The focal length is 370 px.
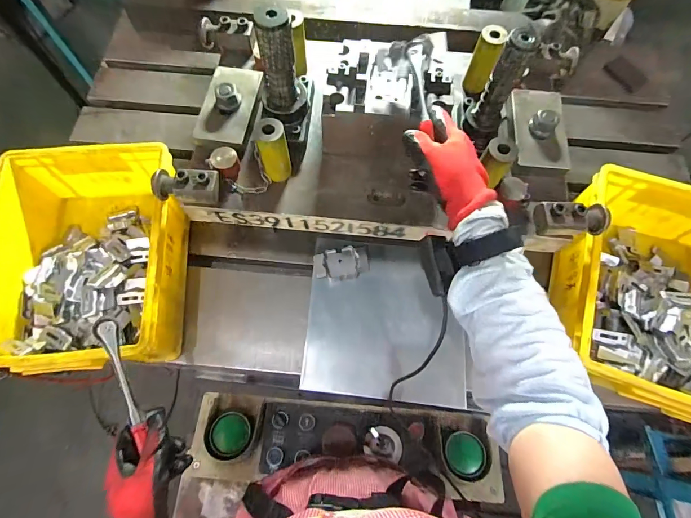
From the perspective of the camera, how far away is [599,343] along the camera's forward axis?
55.0cm

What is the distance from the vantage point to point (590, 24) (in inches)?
30.84

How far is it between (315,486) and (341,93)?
527 mm

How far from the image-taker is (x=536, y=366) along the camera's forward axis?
1.103 ft

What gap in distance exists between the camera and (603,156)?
79.0cm

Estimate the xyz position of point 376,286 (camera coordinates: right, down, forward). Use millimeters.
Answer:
(54, 49, 641)

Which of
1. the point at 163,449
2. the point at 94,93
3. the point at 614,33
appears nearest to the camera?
the point at 163,449

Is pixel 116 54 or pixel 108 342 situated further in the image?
pixel 116 54

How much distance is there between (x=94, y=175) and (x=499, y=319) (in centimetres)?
67.2

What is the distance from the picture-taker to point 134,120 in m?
0.77

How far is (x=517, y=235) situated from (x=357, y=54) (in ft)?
1.14

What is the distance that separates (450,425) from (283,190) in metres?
0.53

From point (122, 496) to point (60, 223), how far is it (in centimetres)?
52.0

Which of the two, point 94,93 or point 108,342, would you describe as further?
point 94,93

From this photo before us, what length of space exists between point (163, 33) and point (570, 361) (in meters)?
1.04

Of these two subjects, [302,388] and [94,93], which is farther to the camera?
[94,93]

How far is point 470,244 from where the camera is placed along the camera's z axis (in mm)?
380

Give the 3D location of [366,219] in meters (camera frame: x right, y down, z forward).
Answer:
(0.031, -0.060, 0.559)

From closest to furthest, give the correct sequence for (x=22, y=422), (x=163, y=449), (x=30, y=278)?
(x=163, y=449), (x=30, y=278), (x=22, y=422)

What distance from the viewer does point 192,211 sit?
0.57 m

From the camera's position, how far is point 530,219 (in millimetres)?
564

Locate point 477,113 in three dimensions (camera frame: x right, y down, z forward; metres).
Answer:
(0.203, -0.224, 0.574)

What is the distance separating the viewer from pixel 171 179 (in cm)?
54.3
